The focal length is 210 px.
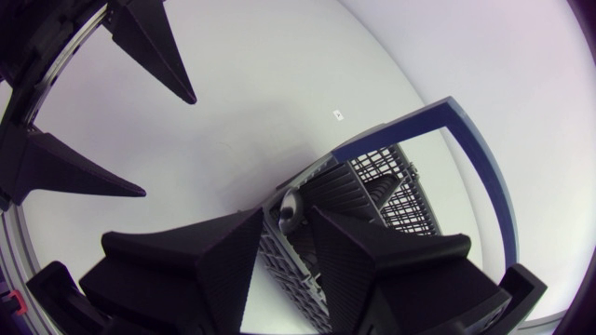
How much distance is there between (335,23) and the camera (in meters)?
0.470

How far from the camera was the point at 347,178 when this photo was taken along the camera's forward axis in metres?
0.158

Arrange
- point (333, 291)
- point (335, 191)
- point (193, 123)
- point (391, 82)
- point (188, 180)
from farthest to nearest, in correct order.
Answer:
point (391, 82)
point (193, 123)
point (188, 180)
point (335, 191)
point (333, 291)

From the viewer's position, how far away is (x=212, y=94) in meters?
0.257

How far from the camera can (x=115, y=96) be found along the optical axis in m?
0.196

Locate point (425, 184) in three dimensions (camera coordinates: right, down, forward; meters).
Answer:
(0.293, 0.060, 0.388)

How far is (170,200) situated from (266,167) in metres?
0.118

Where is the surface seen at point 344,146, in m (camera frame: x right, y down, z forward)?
(0.036, -0.007, 0.138)

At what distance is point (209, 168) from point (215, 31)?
241 millimetres

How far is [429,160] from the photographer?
429 mm

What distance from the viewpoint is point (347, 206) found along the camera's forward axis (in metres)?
0.166

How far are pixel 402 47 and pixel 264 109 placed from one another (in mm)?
507

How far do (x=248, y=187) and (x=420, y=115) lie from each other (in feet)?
0.632

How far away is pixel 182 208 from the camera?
0.197 m

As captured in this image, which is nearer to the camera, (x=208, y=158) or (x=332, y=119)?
(x=208, y=158)

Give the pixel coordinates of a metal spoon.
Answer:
(291, 217)

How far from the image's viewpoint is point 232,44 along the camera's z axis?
0.987ft
